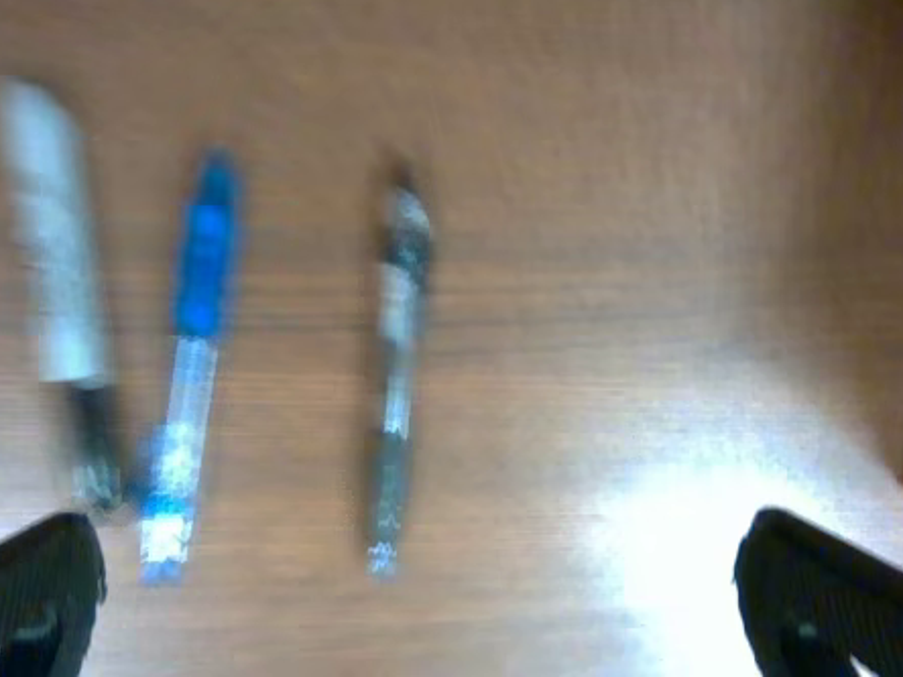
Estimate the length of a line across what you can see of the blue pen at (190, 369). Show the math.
Actual span ≈ 14.4 cm
Opposite edges: (159, 582), (223, 151)
Span in pixels = √((223 - 159)² + (582 - 151)²) = 436 px
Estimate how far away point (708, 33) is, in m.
0.212
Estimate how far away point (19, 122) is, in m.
0.180
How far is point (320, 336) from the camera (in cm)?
21.3
